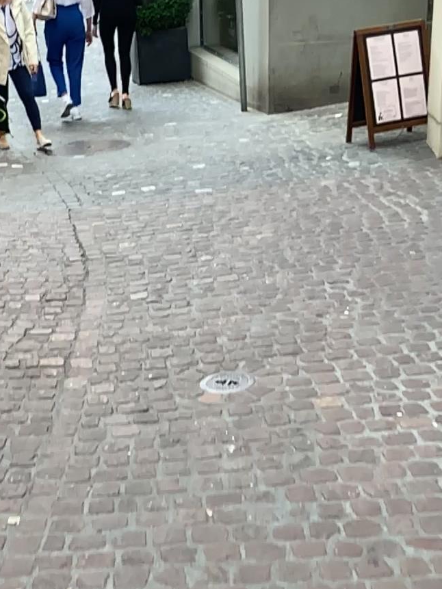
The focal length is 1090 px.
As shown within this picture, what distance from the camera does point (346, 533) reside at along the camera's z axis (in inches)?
117

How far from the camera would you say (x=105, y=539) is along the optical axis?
300cm

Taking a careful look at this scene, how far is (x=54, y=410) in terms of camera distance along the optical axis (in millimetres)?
3876

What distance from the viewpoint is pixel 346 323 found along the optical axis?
460cm

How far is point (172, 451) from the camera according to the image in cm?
352

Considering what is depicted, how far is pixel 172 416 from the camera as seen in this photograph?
3.80 meters
